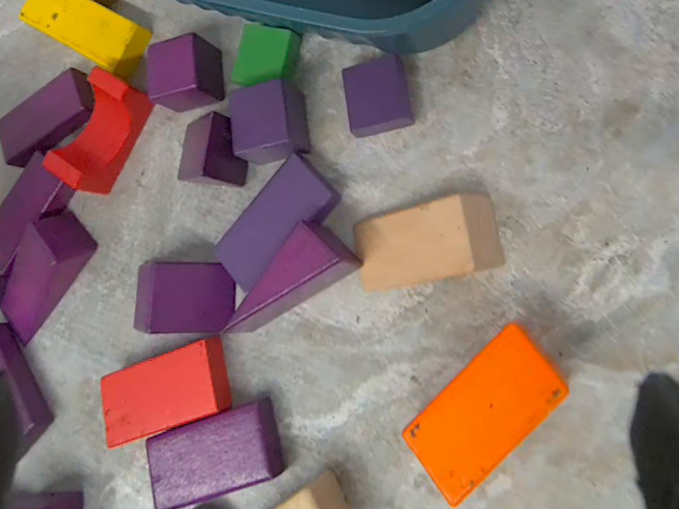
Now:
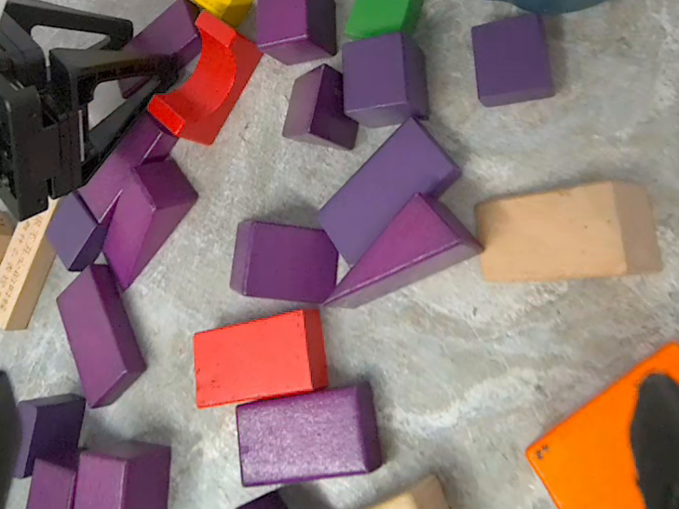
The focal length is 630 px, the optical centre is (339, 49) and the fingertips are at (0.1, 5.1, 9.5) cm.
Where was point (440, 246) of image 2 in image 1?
[324, 265]
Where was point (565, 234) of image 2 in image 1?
[427, 243]
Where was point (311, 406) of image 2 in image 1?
[217, 427]
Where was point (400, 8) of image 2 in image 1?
[279, 55]
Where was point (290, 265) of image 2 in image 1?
[190, 300]
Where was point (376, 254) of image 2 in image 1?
[268, 279]
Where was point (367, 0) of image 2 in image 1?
[250, 49]
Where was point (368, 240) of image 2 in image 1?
[261, 267]
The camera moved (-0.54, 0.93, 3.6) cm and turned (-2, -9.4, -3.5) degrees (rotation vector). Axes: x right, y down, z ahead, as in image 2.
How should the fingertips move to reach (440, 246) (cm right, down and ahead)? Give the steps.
In image 1: (324, 265)
Lens distortion: small, but non-square pixels can throw off triangulation
Depth by eye ≈ 24.4 cm
Right of the camera ≈ 3.9 cm
Down from the camera ≈ 7.2 cm
Offset = (right, down, depth) − fingertips = (3.9, 7.2, 24.4) − (0.1, 5.1, 9.5) = (3.8, 2.1, 14.9) cm
Would the fingertips close on that exact spot? no
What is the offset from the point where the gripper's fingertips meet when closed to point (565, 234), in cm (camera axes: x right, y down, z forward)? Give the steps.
In image 1: (427, 243)
Lens distortion: small
Corrected for the turn = (427, 243) rotated by (2, 9.4, 3.5) degrees = (522, 234)
Parallax in x = 522 − 565 = -43 px
Pixels from centre = 522 − 339 = 183 px
Depth = (focal length × move right − pixels from centre × move ahead) / parallax = (630 × (-0.54) − 183 × 3.6) / (-43) = (-340.2 − 658.8) / (-43) = -999 / (-43) = 23.2 cm
Right of the camera ≈ 8.4 cm
Down from the camera ≈ 6.4 cm
Offset = (right, down, depth) − fingertips = (8.4, 6.4, 23.2) − (0.1, 5.1, 9.5) = (8.3, 1.3, 13.7) cm
Would the fingertips close on that exact spot? no
